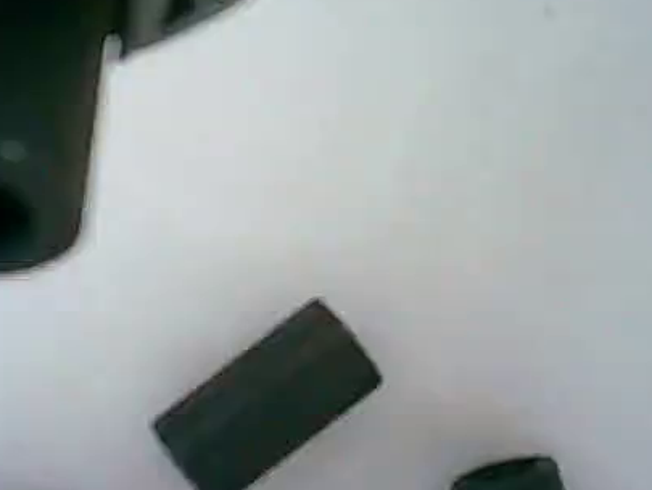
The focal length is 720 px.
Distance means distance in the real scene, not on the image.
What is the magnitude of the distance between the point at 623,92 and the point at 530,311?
0.303 ft

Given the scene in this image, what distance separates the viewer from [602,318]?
11.22 inches

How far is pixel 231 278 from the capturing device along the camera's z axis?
0.273 meters

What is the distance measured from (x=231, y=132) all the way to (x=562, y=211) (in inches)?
5.16

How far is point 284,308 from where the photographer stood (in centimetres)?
27.4

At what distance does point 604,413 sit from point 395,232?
0.104 metres

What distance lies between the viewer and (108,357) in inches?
10.47

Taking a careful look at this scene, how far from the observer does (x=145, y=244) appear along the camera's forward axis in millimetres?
271

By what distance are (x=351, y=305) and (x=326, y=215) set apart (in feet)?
0.117

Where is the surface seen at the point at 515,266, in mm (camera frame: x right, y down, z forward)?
(72, 8, 283)

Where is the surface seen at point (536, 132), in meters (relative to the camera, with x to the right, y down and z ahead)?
(0.081, -0.043, 0.287)

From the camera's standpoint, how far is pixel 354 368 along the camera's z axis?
0.249 metres

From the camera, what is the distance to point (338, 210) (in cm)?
27.8

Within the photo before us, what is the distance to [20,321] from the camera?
10.38 inches

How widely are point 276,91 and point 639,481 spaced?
202 millimetres

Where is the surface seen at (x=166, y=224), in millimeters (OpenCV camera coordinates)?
(-60, -8, 272)

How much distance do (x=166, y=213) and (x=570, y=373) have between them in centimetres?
16.5

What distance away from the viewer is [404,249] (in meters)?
0.280
